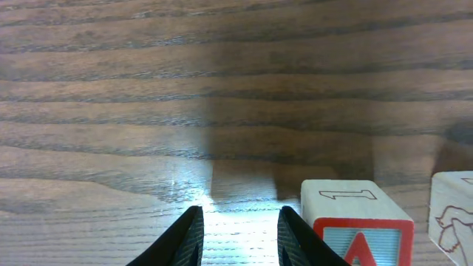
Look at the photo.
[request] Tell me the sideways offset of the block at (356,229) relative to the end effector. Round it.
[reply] Roughly 0.04 m right.
